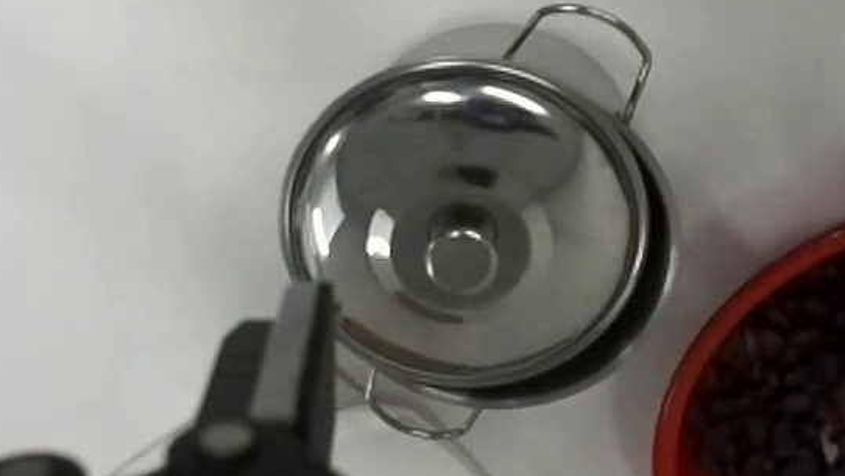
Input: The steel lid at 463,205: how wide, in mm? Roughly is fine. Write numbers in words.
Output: Ninety-two millimetres
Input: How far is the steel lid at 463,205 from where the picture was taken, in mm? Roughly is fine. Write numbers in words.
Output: Two hundred eighty-eight millimetres
